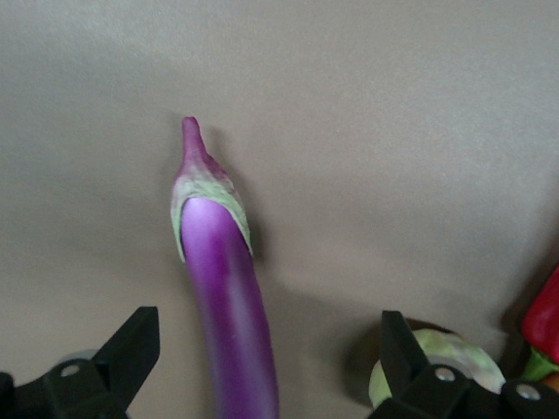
(1) Where do I need to move, side to side and up and down, to be pointing at the eggplant at pixel (x=223, y=273), in mm?
Solution: left: 26 mm, up: 16 mm
(2) What forward distance along the gripper's pointing direction separates the fingertips from the eggplant at pixel (x=223, y=273), in mm?
Solution: about 31 mm
